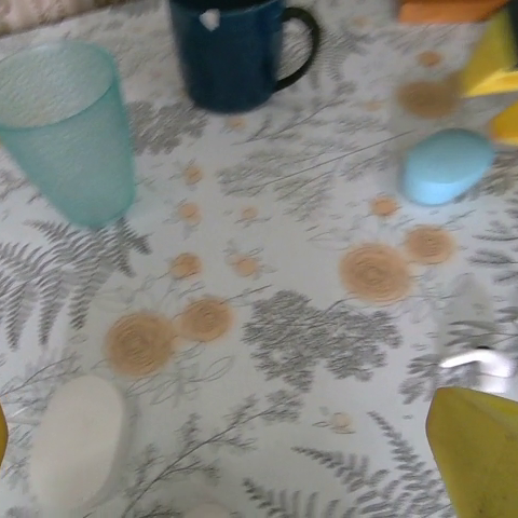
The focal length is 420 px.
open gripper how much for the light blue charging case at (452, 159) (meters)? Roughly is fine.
0.04 meters
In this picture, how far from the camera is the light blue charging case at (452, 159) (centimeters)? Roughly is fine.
27 centimeters
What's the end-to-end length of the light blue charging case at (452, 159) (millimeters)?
62 millimeters
